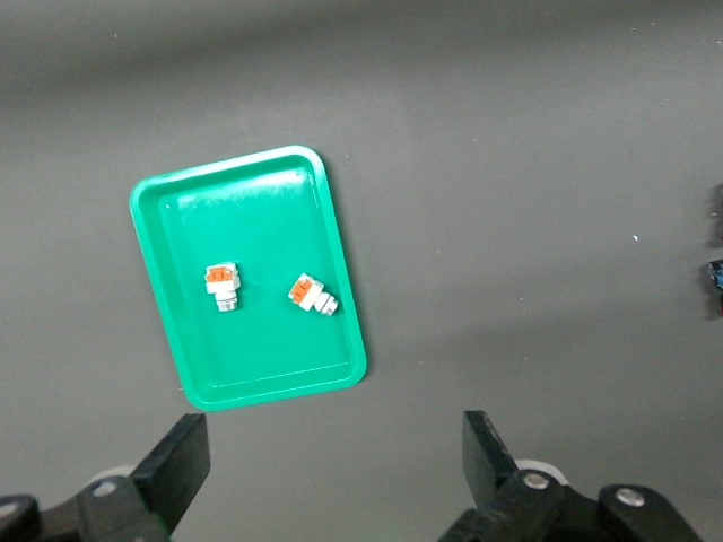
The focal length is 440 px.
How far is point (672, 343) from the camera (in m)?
0.604
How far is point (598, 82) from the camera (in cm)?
54.8
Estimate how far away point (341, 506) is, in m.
0.672
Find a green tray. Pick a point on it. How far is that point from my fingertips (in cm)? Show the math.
Where the fingertips would meet: at (337, 441), depth ≈ 16.4 cm
Green tray: at (257, 211), depth ≈ 59.4 cm
Ahead = object depth - fingertip depth = 59.4 - 16.4 = 43.0 cm
Right of the fingertips ≈ -13.6 cm
Down from the fingertips ≈ -14.9 cm
Distance = √(ahead² + right² + down²) = √(43.0² + (-13.6)² + (-14.9)²) = 47.5 cm
